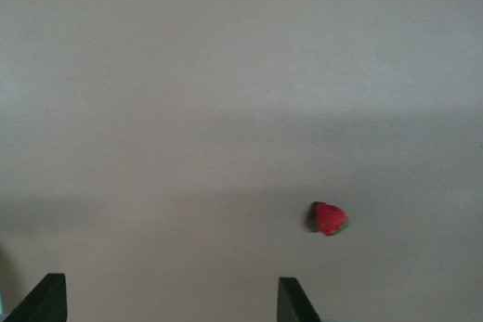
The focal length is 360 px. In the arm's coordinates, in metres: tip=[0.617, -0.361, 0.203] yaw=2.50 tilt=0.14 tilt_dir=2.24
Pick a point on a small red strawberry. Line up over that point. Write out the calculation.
Small red strawberry: at (332, 221)
Where the gripper would land: (158, 197)
Gap right in the picture ≈ 0.175 m
Gap up in the picture ≈ -0.028 m
Picture right, in the arm's axes = (cos(yaw), sin(yaw)) = (cos(2.50), sin(2.50)) = (-0.801, 0.598)
Picture up, in the arm's axes = (-sin(yaw), cos(yaw)) = (-0.598, -0.801)
Move = gap right × picture right + gap up × picture up = 0.175 × (-0.801, 0.598) + (-0.028) × (-0.598, -0.801) = (-0.123, 0.127) m
Target = tip + move = (0.617, -0.361) + (-0.123, 0.127) = (0.494, -0.234) m
Distance to move = √((-0.123)² + 0.127²) = 0.177 m
Lined up before the move (within 0.02 m)? 0.177 ≥ 0.02, so no
